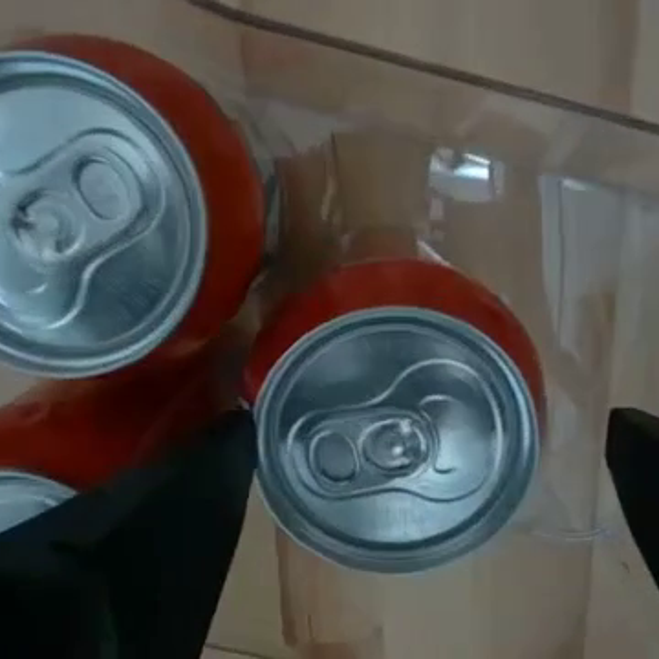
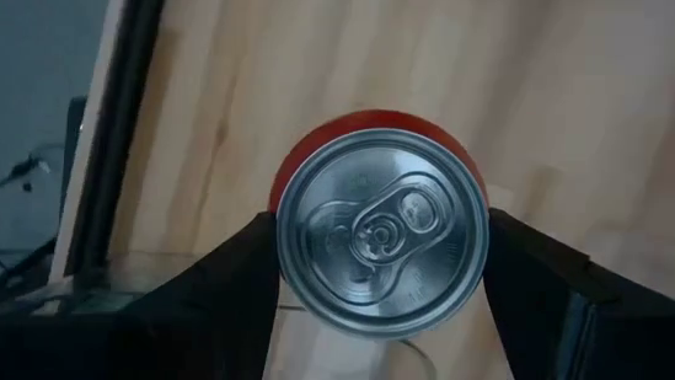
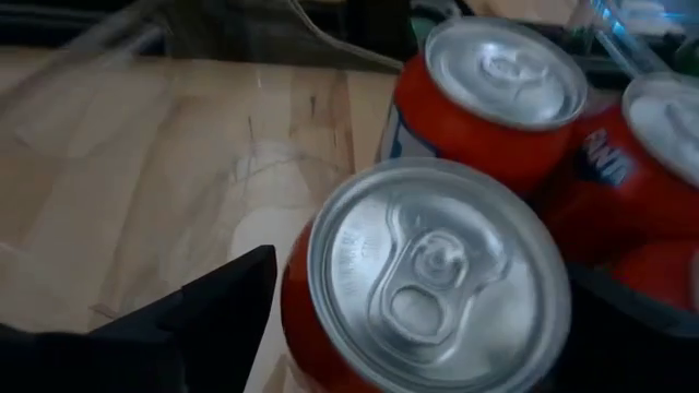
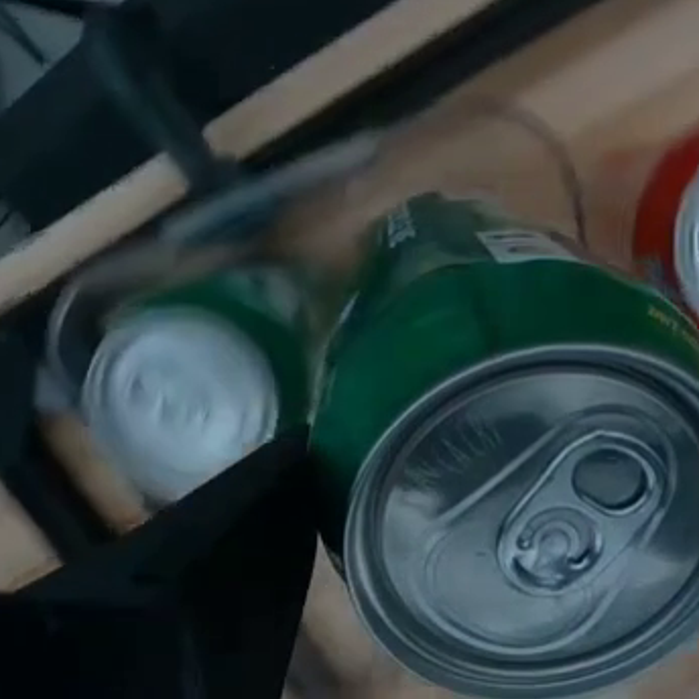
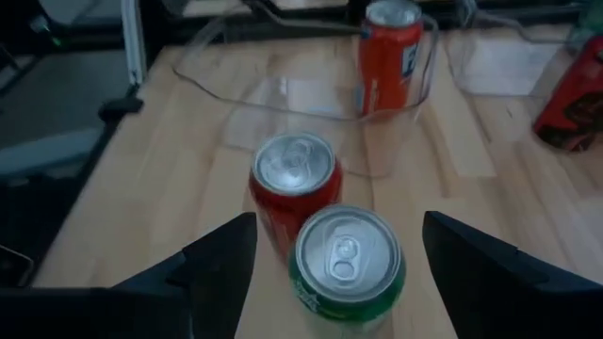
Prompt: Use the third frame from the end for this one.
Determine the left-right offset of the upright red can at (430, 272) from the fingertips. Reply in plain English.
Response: The arm's lateral step to align the jaws with the upright red can at (430, 272) is 5 mm to the right.

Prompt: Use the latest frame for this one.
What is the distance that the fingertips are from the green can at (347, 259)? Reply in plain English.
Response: The gap from the gripper tips to the green can at (347, 259) is around 57 mm.

